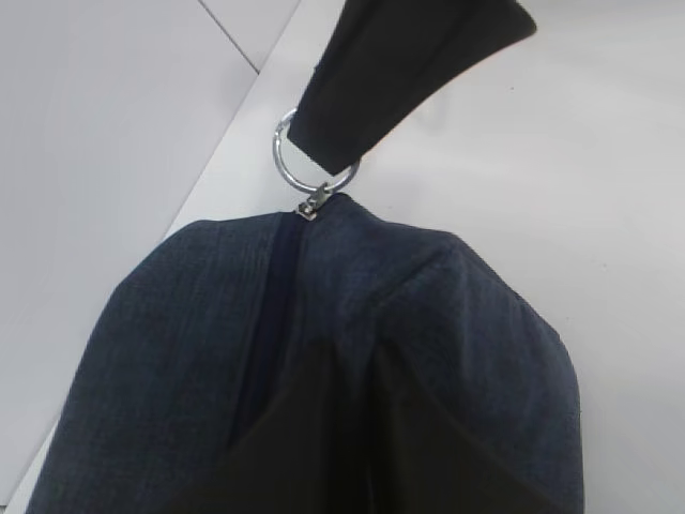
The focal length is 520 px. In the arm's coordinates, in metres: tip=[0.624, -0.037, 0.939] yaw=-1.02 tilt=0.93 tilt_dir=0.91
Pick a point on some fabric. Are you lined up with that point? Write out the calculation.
Fabric: pixel (393, 414)
Spot straight below the gripper: (507, 456)
Offset right in the image ~ 0.019 m (measured parallel to the ground, though from here the point appears left of the landing spot)
Offset up in the image ~ -0.013 m (measured parallel to the ground, though from here the point appears above the landing spot)
Image right, in the arm's axes = (cos(yaw), sin(yaw)) = (cos(-1.02), sin(-1.02)) = (0.523, -0.852)
Image up, in the arm's axes = (-sin(yaw), cos(yaw)) = (0.852, 0.523)
Move = offset right * image right + offset up * image up = 0.019 * (0.523, -0.852) + (-0.013) * (0.852, 0.523) = (-0.001, -0.023) m
Goal = tip + move = (0.624, -0.037) + (-0.001, -0.023) = (0.623, -0.060) m
Length of the move = sqrt((-0.001)**2 + (-0.023)**2) = 0.023 m
Lined up (within 0.02 m)? 0.023 >= 0.02, so no
